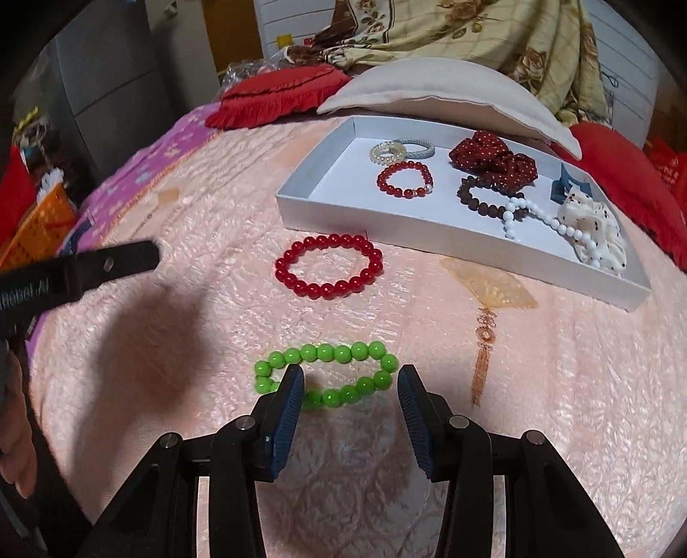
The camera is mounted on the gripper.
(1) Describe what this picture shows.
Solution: A gripper reaches over a shiny pale pink bedspread where a green and a red beaded bracelet lie in front of a shallow white box of bracelets and hair accessories, with pillows behind it.
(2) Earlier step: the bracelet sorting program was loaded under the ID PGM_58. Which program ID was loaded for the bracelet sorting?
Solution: The program loaded was PGM_58.
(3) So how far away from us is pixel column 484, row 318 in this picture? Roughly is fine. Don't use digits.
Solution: One hundred forty-nine millimetres
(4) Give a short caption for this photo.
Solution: Gripper above beaded bracelets on a bed
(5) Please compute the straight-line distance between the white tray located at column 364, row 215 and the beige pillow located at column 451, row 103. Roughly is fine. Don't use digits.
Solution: Two hundred eighty-nine millimetres
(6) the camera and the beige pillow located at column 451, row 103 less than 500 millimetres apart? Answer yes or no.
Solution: Yes
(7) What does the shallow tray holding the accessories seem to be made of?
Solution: Cardboard, by the look of it
